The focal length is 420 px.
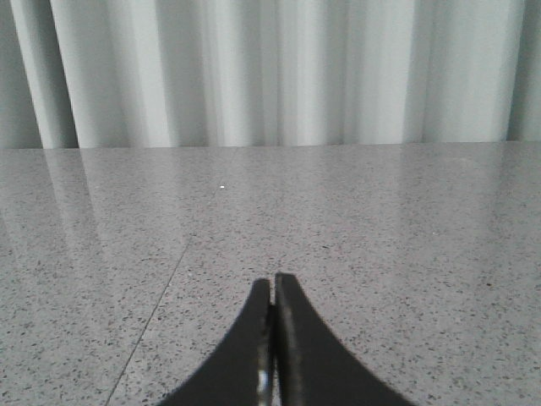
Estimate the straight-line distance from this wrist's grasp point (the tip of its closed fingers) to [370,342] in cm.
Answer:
15.7

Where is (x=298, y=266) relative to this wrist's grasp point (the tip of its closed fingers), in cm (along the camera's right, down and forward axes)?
(2.2, 2.7, 21.7)

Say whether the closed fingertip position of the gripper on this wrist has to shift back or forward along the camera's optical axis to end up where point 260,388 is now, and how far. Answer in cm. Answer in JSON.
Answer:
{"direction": "back", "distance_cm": 5.1}

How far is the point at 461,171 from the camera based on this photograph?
0.549 metres

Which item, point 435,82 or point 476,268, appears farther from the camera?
point 435,82

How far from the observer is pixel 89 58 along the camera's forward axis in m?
0.683

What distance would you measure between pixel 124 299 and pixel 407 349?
19.3 cm

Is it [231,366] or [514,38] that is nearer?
[231,366]

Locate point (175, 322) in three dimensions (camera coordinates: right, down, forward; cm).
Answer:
(-6.0, 8.5, 27.3)

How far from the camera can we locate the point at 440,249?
355 mm

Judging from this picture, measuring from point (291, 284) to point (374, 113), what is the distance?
62.2 centimetres

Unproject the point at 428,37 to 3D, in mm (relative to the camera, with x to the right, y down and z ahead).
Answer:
(246, -238, 643)

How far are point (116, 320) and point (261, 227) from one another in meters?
0.167

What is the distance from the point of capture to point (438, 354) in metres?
0.240

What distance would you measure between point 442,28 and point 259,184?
1.275ft

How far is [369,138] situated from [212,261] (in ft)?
1.455

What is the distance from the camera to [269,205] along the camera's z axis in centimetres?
45.9

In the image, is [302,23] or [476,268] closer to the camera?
[476,268]

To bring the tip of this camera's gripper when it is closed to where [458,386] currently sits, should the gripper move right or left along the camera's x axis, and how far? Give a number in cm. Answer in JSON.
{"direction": "right", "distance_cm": 9.6}

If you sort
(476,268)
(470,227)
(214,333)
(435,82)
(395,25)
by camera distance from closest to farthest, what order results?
(214,333), (476,268), (470,227), (395,25), (435,82)

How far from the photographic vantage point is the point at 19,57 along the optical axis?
2.299 feet

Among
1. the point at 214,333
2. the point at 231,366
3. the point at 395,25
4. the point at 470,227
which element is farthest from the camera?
the point at 395,25

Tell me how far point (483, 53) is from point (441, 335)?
0.538 m

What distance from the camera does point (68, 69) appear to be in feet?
2.236

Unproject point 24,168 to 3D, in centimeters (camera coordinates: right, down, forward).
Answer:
(-36.4, -3.6, 62.7)

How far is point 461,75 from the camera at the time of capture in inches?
26.03

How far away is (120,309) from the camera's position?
28.8 cm
